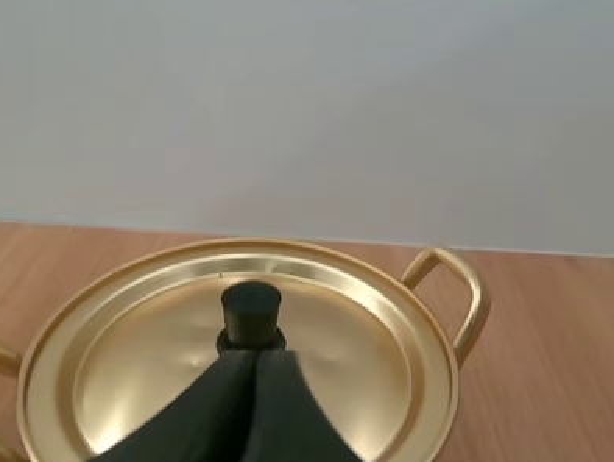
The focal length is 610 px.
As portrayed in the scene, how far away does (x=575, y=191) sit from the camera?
42.3cm

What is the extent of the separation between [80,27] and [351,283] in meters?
0.238

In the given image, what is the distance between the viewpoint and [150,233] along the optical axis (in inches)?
17.61

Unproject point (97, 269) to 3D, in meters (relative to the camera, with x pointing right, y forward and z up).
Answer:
(-0.139, 0.408, -0.025)

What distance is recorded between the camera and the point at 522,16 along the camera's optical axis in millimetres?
362

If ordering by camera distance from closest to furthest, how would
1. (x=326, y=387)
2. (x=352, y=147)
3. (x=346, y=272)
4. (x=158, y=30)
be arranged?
(x=326, y=387) < (x=346, y=272) < (x=158, y=30) < (x=352, y=147)

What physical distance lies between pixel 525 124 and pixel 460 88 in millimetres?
52

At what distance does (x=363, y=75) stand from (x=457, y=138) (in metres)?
0.077

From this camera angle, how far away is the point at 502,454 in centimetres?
29.0

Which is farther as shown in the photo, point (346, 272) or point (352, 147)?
point (352, 147)

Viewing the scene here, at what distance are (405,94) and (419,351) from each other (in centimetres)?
20.0

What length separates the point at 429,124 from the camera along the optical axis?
1.312 ft

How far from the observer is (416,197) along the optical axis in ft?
1.409

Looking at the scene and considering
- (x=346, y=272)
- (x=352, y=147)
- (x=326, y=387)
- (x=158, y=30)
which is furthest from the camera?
(x=352, y=147)

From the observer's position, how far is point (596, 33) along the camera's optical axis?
0.365 meters

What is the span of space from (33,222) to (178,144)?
132 millimetres

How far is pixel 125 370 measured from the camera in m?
0.223

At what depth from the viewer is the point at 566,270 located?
431 mm

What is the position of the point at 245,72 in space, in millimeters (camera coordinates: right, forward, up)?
(-39, 386, 101)

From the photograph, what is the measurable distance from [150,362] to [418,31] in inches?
10.08

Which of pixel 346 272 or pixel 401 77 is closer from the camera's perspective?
pixel 346 272

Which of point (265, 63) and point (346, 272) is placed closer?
point (346, 272)

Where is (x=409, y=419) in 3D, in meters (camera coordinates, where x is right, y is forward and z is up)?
(0.037, 0.219, -0.068)
